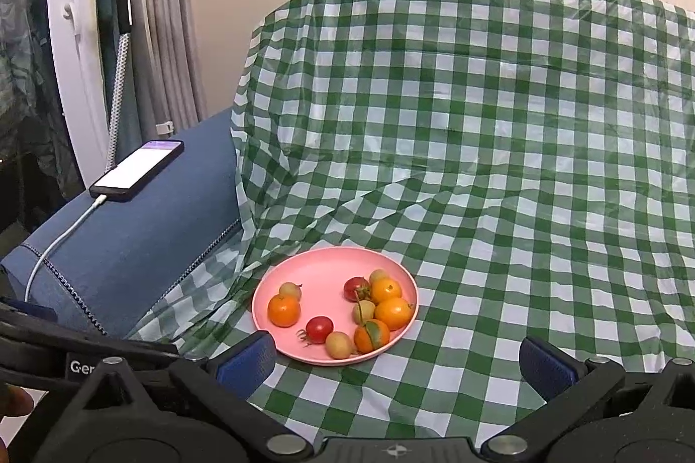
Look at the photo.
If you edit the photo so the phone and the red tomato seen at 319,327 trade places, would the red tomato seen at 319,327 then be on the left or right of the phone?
left
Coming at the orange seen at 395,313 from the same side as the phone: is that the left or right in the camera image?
left
